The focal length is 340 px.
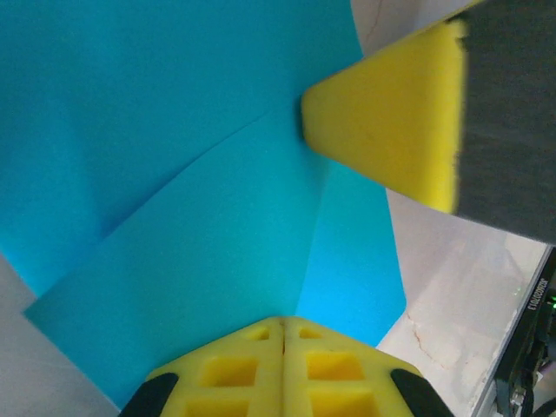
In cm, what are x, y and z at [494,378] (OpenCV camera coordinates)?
(17.6, 13.9, 27.5)

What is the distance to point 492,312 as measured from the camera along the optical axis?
0.24 meters

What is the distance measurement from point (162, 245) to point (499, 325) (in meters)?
0.28

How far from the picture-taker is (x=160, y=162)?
65 mm

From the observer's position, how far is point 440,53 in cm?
5.8

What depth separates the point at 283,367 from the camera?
6.5cm

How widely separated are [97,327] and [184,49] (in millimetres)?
55

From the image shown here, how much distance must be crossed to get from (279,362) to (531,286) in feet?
1.14

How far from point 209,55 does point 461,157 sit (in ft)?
0.17

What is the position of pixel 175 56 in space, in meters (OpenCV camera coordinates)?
(-0.020, -0.029, 0.065)

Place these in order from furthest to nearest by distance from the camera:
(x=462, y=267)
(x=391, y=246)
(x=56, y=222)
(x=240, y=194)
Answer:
(x=462, y=267), (x=391, y=246), (x=240, y=194), (x=56, y=222)

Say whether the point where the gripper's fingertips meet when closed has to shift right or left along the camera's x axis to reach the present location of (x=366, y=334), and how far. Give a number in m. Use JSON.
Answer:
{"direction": "right", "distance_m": 0.031}

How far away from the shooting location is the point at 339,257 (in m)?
0.11

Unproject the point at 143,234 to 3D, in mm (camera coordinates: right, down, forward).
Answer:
(-26, 5, 66)

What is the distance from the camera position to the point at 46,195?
0.05 m

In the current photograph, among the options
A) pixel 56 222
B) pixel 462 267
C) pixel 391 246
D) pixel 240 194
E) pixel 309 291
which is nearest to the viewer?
pixel 56 222

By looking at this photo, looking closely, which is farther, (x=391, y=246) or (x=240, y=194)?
(x=391, y=246)

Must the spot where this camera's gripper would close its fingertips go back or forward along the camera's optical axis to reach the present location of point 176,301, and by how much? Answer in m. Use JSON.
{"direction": "back", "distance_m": 0.022}

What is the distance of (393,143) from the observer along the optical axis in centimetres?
6.9

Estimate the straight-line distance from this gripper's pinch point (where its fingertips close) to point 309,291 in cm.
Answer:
1.4

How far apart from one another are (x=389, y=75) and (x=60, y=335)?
0.08 meters

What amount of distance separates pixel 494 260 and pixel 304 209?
0.19m

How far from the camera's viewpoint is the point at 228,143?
0.242 feet

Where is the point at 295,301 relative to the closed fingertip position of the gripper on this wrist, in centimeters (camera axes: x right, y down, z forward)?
(0.3, -0.9, 0.2)

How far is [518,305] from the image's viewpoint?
0.29m

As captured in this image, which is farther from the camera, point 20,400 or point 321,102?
point 321,102

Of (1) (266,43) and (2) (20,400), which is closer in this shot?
(2) (20,400)
